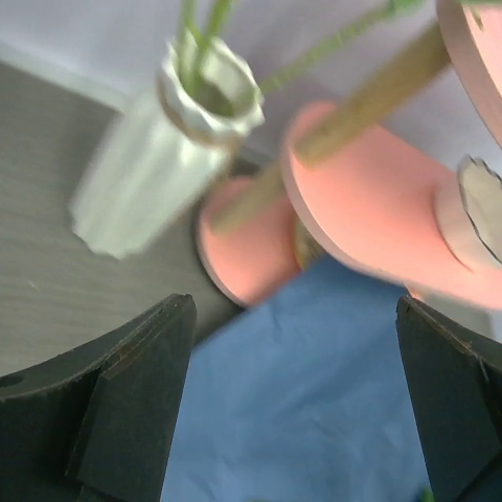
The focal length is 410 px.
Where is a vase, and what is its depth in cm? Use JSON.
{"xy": [162, 152], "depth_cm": 27.4}
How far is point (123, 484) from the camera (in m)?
0.090
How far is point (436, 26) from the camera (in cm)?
24.8
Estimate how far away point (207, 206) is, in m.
0.479
